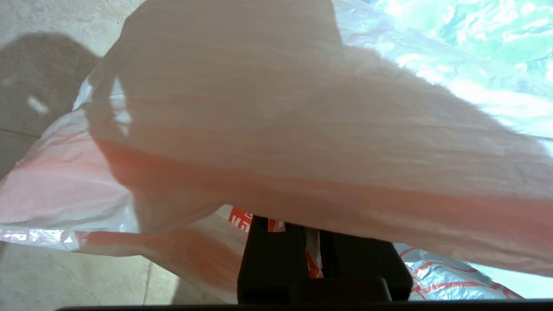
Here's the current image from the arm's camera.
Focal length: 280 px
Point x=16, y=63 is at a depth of 33.4 cm.
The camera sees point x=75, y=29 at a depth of 33.2 cm.
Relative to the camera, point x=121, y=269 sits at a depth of 42.8 cm.
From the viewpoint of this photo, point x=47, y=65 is 33.8 cm away.
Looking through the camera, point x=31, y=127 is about 35.5 cm away.
